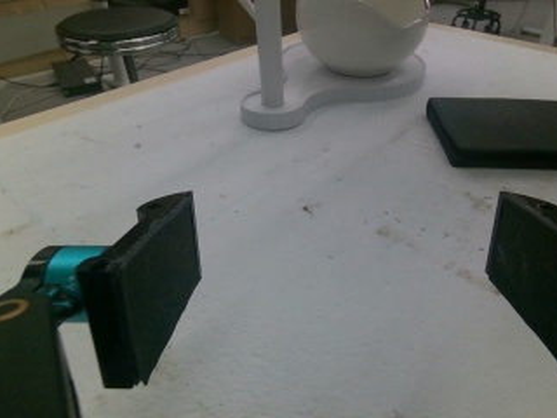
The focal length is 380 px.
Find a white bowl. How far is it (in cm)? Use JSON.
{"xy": [362, 33], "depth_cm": 34.5}
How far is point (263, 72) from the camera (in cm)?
31.9
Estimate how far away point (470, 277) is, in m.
0.207
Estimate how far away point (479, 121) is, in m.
0.313
